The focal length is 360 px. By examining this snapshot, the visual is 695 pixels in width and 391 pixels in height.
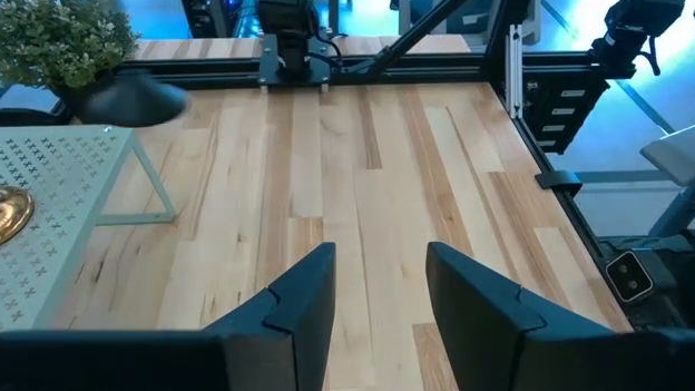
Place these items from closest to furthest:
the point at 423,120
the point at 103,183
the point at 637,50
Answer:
the point at 103,183, the point at 423,120, the point at 637,50

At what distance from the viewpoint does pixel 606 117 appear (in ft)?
7.136

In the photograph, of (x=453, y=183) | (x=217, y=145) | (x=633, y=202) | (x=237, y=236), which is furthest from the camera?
(x=633, y=202)

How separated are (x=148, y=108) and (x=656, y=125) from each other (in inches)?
105.49

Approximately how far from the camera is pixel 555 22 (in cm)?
297.4

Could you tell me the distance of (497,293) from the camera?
71 mm

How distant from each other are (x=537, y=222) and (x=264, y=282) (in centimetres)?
35.4

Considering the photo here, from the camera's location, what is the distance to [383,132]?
23.10 inches

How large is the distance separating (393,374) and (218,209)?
0.294 m

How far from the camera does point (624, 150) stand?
1.963m

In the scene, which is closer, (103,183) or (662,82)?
(103,183)

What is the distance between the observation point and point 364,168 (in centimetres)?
53.1

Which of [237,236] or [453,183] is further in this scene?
[453,183]

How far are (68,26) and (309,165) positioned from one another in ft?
1.140

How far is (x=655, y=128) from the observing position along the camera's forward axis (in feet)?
6.922

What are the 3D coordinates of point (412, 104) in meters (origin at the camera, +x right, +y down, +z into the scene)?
(0.116, -0.162, 0.641)

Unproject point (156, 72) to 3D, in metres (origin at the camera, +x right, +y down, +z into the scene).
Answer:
(-0.354, -0.227, 0.670)

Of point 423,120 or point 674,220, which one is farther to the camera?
point 674,220

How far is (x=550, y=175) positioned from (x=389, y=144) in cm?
23.8

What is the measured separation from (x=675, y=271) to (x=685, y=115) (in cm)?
256.2

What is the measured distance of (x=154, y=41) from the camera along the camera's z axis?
0.762 metres

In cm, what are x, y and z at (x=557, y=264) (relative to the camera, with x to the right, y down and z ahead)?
(25.2, 8.3, 42.7)

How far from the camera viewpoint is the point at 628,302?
1.246 feet
